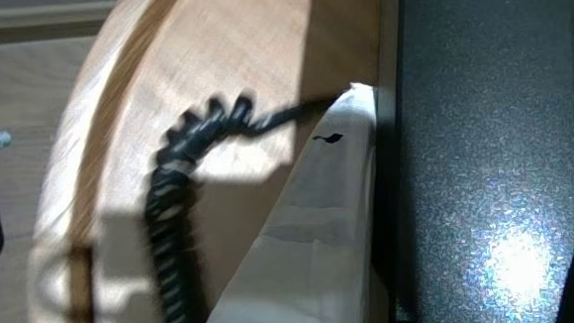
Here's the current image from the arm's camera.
Checking point column 561, row 95 against point column 7, row 161, the farther from the camera turns out to be point column 7, row 161.
From where the picture was taken, the phone handset @ column 484, row 74 is about 9.2 cm away.
Seen from the camera, point column 27, row 64 lies at a depth of 84.4 cm.
